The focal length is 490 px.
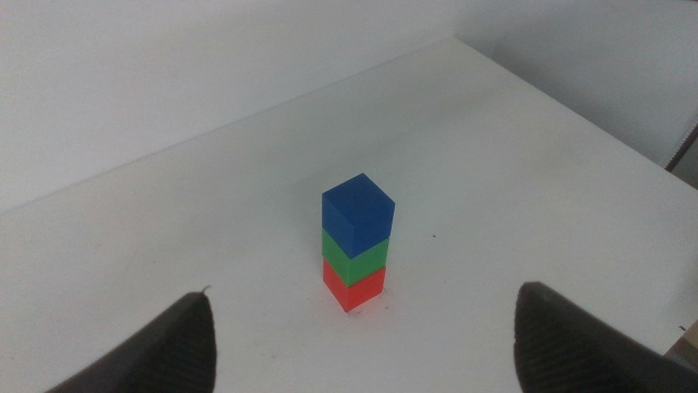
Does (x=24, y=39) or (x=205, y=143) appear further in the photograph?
(x=205, y=143)

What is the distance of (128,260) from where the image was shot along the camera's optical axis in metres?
0.591

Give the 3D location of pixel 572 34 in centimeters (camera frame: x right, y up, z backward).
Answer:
(40.7, 30.8, -92.7)

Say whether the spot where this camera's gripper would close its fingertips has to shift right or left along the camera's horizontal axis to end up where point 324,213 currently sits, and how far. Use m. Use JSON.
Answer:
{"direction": "left", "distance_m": 0.033}

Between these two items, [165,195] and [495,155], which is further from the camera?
[495,155]

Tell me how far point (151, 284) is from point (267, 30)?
37.6cm

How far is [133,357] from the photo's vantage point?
85mm

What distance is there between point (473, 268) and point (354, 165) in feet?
0.729

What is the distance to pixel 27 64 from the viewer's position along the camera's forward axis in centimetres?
54.2

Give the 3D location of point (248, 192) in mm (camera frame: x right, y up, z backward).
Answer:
(-143, 9, -666)

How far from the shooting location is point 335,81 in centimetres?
83.6

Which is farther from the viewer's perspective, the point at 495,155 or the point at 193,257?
the point at 495,155

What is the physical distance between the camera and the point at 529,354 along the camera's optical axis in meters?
0.110

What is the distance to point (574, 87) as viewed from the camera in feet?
3.186

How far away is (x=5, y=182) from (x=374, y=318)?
1.589 feet

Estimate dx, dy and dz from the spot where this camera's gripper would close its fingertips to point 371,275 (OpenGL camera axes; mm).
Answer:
(14, -52, -401)

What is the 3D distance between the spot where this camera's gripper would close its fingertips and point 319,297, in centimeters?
44.8

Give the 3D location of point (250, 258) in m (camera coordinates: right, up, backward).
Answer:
(-0.125, -0.071, -0.594)

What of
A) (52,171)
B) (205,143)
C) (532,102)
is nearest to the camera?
(52,171)

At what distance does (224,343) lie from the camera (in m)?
0.522

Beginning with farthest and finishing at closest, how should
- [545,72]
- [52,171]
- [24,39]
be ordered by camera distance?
[545,72]
[52,171]
[24,39]

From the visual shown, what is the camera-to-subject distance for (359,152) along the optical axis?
0.717m

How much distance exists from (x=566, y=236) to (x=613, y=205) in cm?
9.1

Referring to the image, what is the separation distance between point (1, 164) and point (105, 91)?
14.9 centimetres

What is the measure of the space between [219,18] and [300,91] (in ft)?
0.636

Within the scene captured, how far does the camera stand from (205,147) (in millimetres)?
724

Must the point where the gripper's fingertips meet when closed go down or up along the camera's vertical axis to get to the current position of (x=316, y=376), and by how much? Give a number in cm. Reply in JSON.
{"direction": "down", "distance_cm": 15.0}
